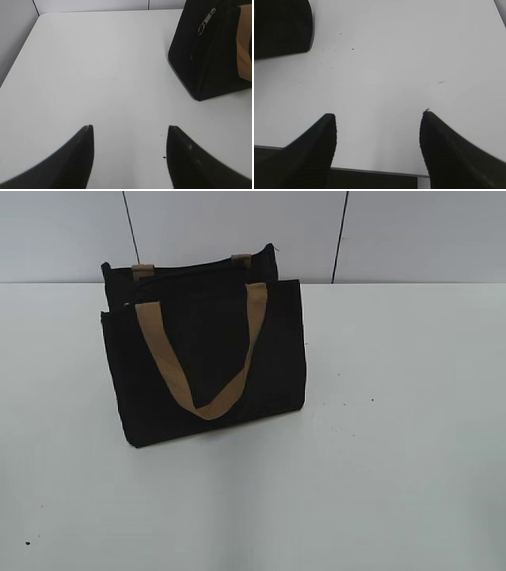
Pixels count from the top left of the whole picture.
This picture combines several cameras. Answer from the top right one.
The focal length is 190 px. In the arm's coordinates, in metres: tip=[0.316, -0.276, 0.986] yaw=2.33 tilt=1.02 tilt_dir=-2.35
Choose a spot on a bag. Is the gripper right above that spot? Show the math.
Bag: pixel (282, 25)
Where the gripper would land: (383, 181)
Error right in the picture ~ -0.200 m
Error up in the picture ~ 0.283 m
Picture right, in the arm's axes = (cos(yaw), sin(yaw)) = (cos(2.33), sin(2.33)) = (-0.688, 0.725)
Picture up, in the arm's axes = (-sin(yaw), cos(yaw)) = (-0.725, -0.688)
Move = error right * picture right + error up * picture up = -0.200 * (-0.688, 0.725) + 0.283 * (-0.725, -0.688) = (-0.068, -0.340) m
Goal = tip + move = (0.316, -0.276) + (-0.068, -0.340) = (0.248, -0.616) m
Length of the move = sqrt((-0.068)**2 + (-0.340)**2) = 0.347 m
Lined up (within 0.02 m)? 0.347 >= 0.02, so no
